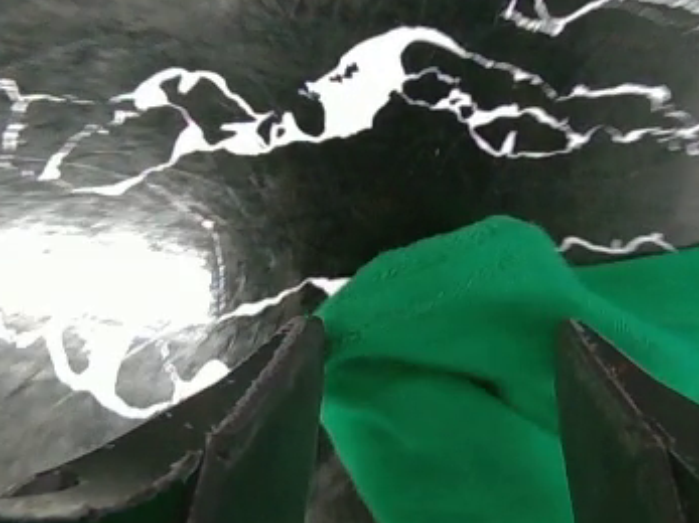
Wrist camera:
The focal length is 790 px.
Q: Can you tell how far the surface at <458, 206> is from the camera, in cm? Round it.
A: 17 cm.
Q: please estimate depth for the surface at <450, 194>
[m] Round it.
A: 0.17 m.
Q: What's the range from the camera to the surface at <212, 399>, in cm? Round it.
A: 11 cm.
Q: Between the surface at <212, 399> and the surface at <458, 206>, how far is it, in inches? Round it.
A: 3 in.
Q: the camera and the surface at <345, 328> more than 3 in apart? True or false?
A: True.
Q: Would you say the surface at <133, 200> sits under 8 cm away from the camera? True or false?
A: False.
